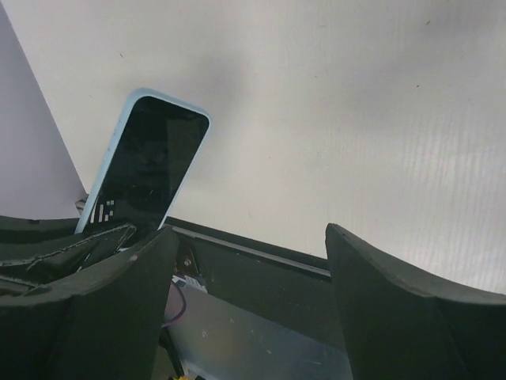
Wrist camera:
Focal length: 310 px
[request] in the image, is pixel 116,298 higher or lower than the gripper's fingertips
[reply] In the image, pixel 116,298 appears lower than the gripper's fingertips.
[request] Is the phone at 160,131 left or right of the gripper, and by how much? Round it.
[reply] Around 0.08 metres left.
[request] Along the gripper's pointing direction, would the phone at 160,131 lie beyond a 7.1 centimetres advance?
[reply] Yes
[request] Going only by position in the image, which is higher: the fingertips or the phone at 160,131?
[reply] In the image, the phone at 160,131 appears higher than the fingertips.
